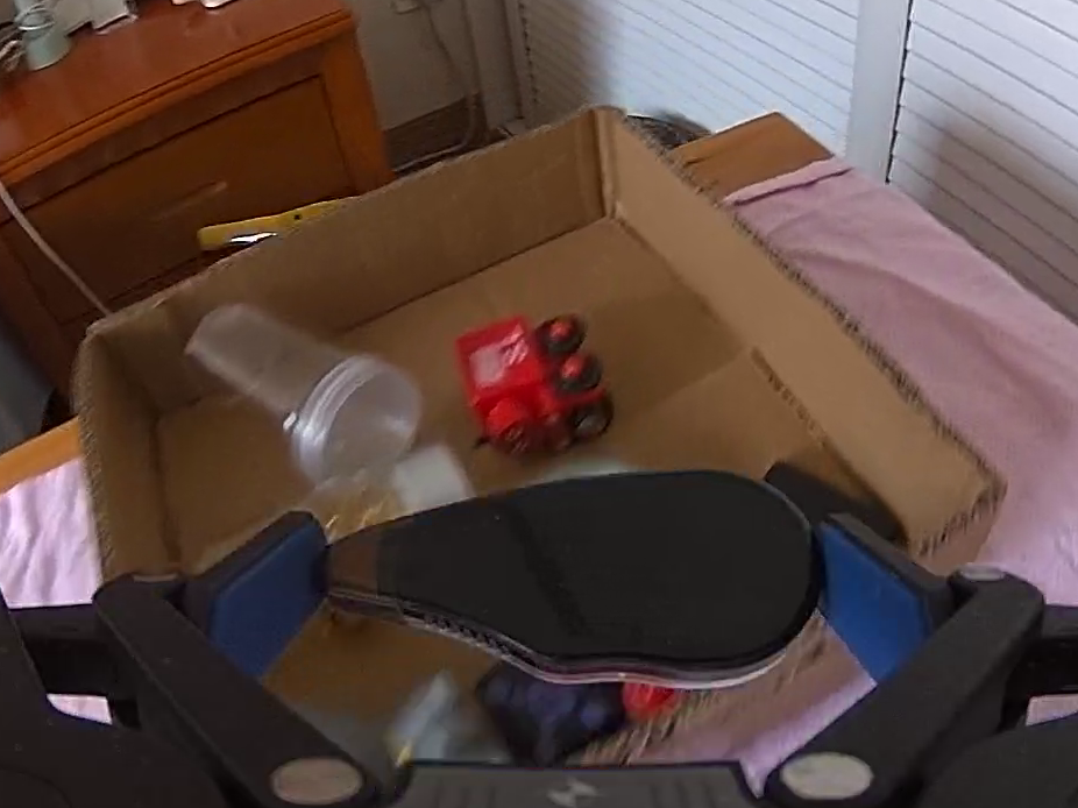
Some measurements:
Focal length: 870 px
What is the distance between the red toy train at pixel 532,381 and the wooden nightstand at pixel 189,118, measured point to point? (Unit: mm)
~633mm.
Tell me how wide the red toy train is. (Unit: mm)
~49mm.
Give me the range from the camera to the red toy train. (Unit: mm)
~312mm.
